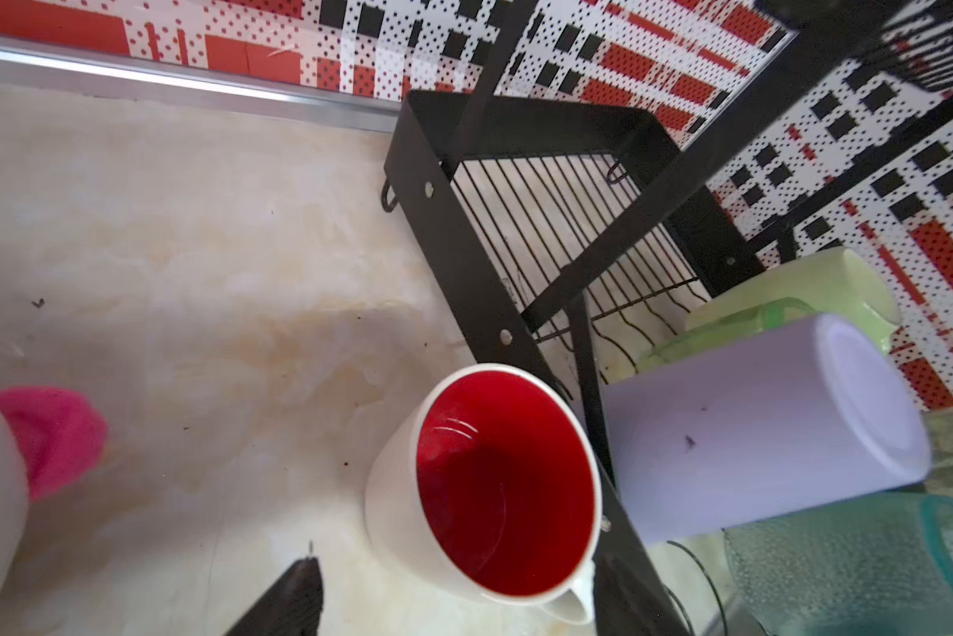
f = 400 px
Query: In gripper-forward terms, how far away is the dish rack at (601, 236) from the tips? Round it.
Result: 4 inches
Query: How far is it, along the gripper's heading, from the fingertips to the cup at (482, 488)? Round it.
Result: 4 inches
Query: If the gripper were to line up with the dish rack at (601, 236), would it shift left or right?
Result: Right
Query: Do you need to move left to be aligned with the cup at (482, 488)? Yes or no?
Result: No
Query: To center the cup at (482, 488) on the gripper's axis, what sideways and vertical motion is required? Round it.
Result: 1 inch to the right, 3 inches down
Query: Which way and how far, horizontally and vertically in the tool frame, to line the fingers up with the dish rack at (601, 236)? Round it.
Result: 2 inches to the right, 2 inches up
